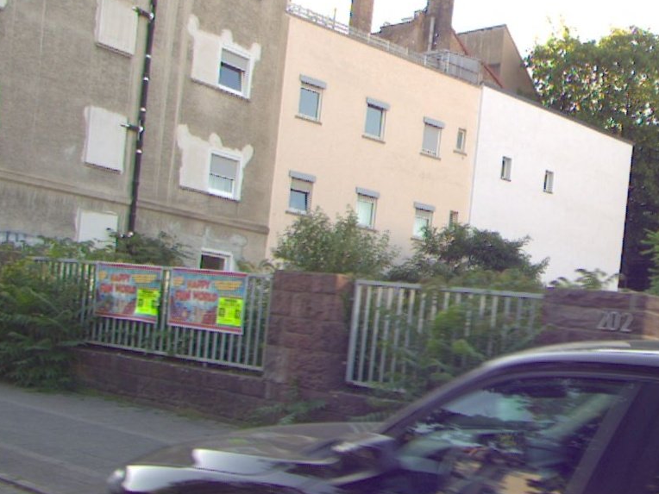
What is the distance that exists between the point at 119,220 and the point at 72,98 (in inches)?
150

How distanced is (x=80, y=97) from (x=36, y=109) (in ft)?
4.74

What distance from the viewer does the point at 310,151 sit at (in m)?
35.7

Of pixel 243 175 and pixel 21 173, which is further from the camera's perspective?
pixel 243 175

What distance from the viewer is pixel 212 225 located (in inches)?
1299

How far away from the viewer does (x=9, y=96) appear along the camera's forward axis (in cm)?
2840

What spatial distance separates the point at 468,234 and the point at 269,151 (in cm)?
1036

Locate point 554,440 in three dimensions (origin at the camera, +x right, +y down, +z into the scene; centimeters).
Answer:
(101, 83, 369)

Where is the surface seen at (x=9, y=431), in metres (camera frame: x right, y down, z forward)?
(-3.03, 1.77, 9.03)

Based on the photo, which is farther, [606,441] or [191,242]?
[191,242]

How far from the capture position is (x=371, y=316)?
33.5 feet

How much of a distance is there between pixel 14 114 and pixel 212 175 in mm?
6921

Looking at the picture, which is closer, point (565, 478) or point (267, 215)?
point (565, 478)

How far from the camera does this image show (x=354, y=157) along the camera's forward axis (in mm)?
36735

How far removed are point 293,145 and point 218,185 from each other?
11.2ft

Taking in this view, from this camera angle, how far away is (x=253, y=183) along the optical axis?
112 feet

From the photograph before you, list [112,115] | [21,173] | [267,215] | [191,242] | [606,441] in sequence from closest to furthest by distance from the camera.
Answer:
[606,441]
[21,173]
[112,115]
[191,242]
[267,215]

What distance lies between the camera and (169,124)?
105 feet

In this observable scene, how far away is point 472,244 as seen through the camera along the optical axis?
106ft

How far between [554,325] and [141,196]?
25.3 metres

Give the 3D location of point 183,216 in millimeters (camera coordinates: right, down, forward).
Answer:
(-4892, -896, 32144)

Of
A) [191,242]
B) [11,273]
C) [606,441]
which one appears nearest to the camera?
[606,441]

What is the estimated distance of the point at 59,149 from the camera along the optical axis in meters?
29.4
